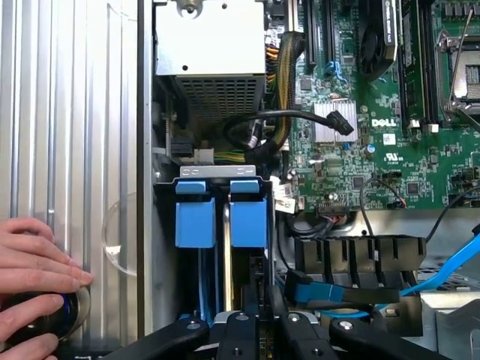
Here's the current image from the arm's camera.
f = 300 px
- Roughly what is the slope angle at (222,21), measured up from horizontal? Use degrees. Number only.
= 1
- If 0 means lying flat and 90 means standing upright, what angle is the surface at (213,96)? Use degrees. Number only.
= 90
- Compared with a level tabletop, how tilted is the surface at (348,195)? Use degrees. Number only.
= 3
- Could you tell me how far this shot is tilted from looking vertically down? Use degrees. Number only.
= 4
